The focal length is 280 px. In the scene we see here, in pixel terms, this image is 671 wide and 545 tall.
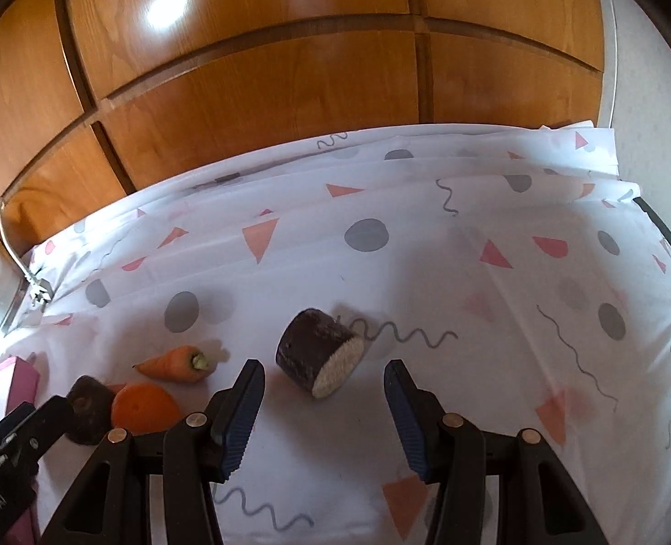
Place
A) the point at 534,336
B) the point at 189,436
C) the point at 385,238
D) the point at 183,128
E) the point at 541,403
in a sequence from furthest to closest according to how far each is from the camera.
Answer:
the point at 183,128, the point at 385,238, the point at 534,336, the point at 541,403, the point at 189,436

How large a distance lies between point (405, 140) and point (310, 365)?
264 millimetres

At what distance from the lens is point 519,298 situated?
149 mm

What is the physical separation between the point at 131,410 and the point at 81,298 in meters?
0.165

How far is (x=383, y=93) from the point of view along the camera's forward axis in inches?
10.50

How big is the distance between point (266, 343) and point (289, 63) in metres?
0.270

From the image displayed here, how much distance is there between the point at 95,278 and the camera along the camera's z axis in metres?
0.179

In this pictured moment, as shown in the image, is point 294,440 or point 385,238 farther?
point 385,238

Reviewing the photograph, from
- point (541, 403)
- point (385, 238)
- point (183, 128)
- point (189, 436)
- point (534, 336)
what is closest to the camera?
point (189, 436)

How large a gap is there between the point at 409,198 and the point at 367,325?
3.70 inches

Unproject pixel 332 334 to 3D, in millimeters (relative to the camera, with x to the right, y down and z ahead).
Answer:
(-1, 26, 117)

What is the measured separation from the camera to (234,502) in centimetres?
9.2

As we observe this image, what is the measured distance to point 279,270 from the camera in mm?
185

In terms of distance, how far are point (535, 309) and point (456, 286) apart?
56mm

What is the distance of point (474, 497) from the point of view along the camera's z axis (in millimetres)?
43

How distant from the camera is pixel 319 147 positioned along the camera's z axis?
27.8 centimetres

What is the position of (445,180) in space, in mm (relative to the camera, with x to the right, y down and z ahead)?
(79, -66, 184)

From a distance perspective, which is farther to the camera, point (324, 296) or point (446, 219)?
point (446, 219)

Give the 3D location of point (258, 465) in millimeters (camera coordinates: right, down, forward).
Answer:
(-36, 90, 106)

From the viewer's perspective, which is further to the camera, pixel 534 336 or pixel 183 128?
pixel 183 128

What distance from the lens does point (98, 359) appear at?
15.0 centimetres

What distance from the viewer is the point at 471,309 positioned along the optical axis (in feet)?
0.492

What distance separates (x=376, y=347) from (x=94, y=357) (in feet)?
0.687
